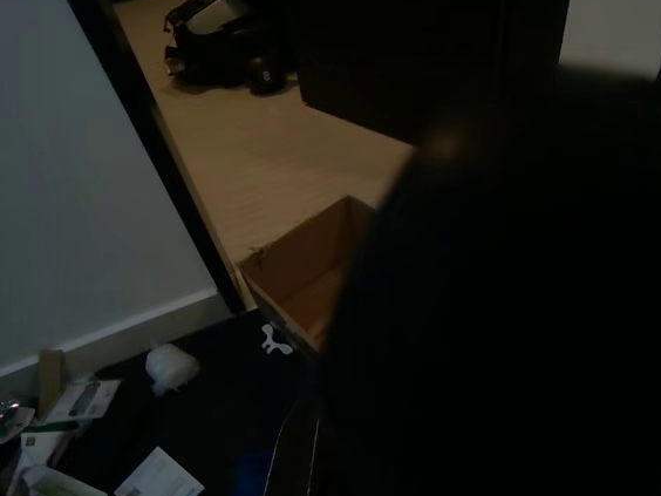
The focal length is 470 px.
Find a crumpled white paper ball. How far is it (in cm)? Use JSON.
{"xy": [171, 365], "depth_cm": 86.9}
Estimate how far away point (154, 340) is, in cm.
97.4
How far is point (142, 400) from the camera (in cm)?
88.1
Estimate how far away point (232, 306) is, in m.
1.02
